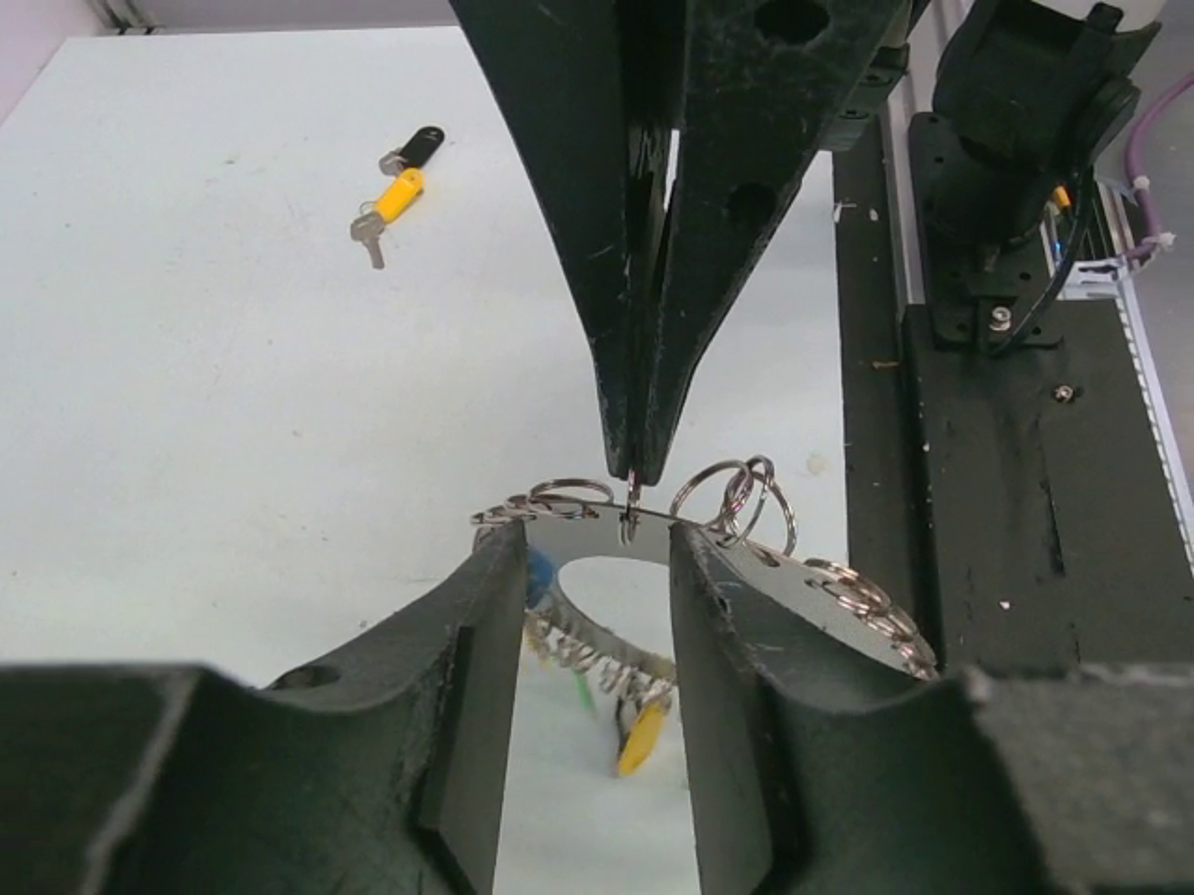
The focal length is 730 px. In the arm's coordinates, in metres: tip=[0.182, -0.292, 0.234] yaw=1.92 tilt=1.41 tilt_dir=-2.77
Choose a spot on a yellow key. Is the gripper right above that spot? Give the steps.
Yellow key: pixel (644, 735)
Going straight down, the gripper lands at: (654, 725)
Error right in the image ≈ -0.005 m
Error up in the image ≈ -0.007 m
Image right, in the arm's axes = (cos(yaw), sin(yaw)) = (cos(1.92), sin(1.92)) = (-0.342, 0.940)
Image up, in the arm's axes = (-sin(yaw), cos(yaw)) = (-0.940, -0.342)
Move = error right * image right + error up * image up = -0.005 * (-0.342, 0.940) + (-0.007) * (-0.940, -0.342) = (0.008, -0.002) m
New position = tip + move = (0.182, -0.292) + (0.008, -0.002) = (0.190, -0.294) m
Length of the move = sqrt(0.008^2 + (-0.002)^2) = 0.008 m
Lined up (within 0.02 m)? 0.008 < 0.02, so yes
